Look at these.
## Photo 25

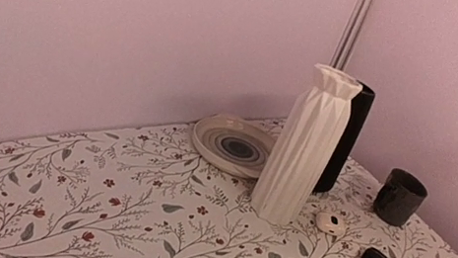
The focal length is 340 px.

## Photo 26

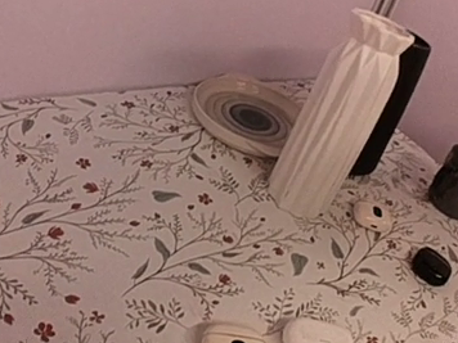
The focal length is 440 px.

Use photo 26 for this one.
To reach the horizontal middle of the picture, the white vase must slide left.
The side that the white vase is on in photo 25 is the right.
